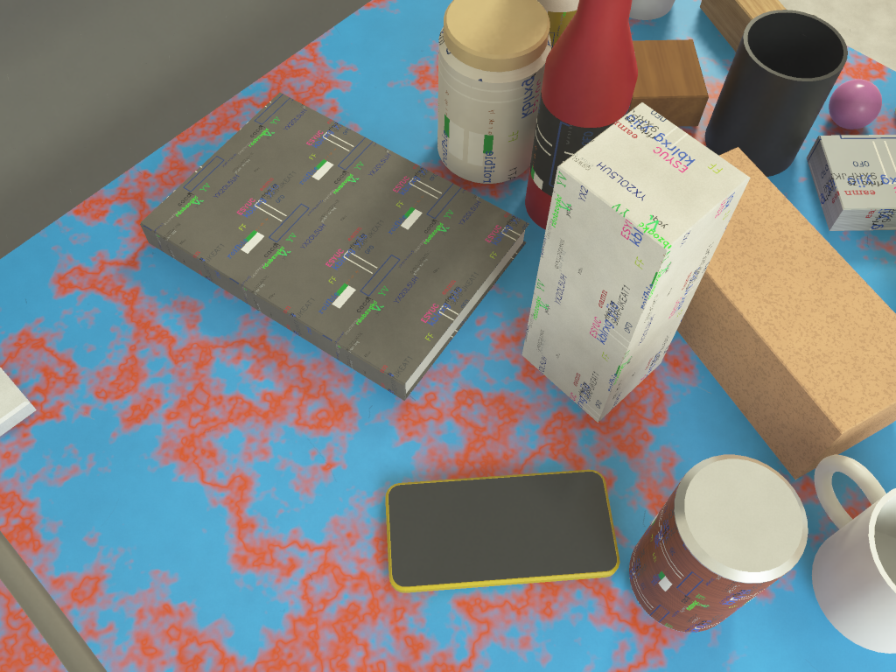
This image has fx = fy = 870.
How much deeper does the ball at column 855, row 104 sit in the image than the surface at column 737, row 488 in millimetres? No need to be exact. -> approx. 260 mm
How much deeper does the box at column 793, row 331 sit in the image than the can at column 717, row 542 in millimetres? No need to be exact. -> approx. 116 mm
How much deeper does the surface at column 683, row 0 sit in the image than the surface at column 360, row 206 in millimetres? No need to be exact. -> approx. 159 mm
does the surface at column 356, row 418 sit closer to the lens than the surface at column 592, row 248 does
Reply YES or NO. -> NO
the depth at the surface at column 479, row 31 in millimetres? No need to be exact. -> approx. 587 mm
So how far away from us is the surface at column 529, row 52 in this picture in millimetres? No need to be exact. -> approx. 580 mm
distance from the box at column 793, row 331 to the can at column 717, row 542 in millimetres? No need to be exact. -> approx. 176 mm
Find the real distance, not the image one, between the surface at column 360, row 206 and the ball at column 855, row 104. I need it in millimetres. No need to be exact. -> approx. 405 mm
